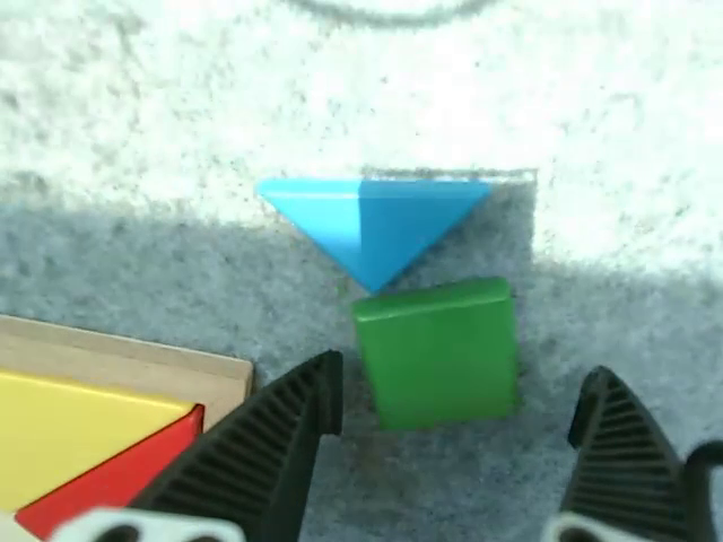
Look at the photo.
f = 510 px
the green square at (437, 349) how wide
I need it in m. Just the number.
0.034

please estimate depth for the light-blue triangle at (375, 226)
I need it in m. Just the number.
0.107

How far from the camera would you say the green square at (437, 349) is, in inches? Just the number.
4.6

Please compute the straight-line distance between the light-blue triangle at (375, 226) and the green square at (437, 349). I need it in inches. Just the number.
1.3

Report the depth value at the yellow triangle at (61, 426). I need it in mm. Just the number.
131

